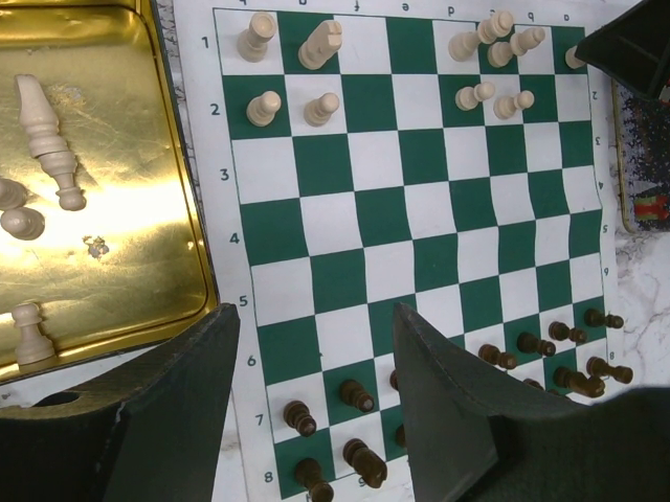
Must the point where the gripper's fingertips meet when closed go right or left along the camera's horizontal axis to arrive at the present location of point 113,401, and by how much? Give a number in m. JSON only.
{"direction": "left", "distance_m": 0.028}

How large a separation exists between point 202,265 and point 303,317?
6.9cm

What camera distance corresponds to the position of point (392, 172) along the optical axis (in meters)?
0.303

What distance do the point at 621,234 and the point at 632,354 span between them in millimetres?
109

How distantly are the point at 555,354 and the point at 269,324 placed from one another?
0.697 feet

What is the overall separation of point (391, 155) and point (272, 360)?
0.500 feet

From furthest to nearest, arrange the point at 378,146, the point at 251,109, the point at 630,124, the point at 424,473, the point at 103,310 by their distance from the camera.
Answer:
the point at 630,124
the point at 378,146
the point at 251,109
the point at 103,310
the point at 424,473

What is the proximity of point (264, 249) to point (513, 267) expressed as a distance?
7.60 inches

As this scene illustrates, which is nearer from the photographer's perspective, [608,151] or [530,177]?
[530,177]

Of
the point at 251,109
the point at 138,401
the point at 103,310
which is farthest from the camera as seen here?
the point at 251,109

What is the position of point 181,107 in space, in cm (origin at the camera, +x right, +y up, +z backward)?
(-8.5, 8.0, -25.2)

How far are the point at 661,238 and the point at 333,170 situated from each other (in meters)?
0.329

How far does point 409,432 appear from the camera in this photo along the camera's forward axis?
0.115m

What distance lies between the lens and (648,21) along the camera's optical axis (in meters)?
0.285

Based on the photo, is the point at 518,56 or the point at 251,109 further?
the point at 518,56

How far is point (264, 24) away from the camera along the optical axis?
0.239m

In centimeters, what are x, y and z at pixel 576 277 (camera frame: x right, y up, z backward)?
(19.8, -2.2, -37.1)

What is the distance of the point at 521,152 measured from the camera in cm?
34.5

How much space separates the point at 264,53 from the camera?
0.262m

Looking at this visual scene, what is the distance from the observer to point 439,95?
0.315m

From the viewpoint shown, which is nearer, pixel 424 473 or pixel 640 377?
pixel 424 473

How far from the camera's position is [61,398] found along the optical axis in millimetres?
76

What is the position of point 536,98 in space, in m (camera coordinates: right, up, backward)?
(0.156, 0.118, -0.350)

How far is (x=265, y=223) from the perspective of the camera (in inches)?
10.68

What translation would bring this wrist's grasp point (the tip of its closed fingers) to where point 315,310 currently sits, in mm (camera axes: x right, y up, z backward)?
(-5, -17, -136)

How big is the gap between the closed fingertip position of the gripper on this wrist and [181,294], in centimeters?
12.9

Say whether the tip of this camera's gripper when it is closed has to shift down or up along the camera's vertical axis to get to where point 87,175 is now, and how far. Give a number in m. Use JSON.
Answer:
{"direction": "up", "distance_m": 0.060}
